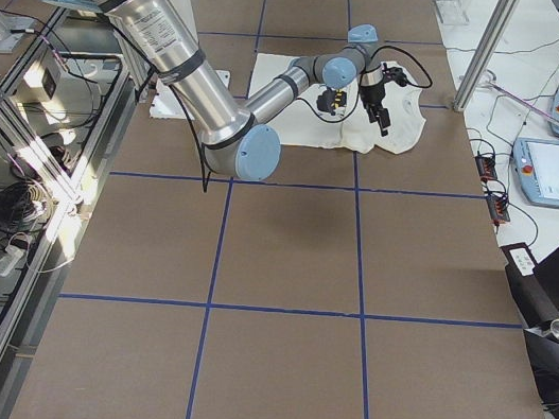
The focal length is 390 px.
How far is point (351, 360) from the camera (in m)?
0.94
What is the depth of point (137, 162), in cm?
129.0
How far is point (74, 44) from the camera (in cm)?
306.1
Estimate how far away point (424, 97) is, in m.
1.49
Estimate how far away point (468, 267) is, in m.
1.09
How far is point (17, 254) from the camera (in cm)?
184.1
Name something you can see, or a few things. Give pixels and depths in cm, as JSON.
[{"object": "white reacher grabber stick", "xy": [488, 77], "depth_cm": 170.9}, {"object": "white power strip", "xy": [12, 255], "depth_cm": 184.4}, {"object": "small black electronics board", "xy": [486, 164], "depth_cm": 137.3}]
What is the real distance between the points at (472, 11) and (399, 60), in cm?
73.4
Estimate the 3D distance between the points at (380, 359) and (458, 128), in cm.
86.8
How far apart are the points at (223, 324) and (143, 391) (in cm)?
23.0
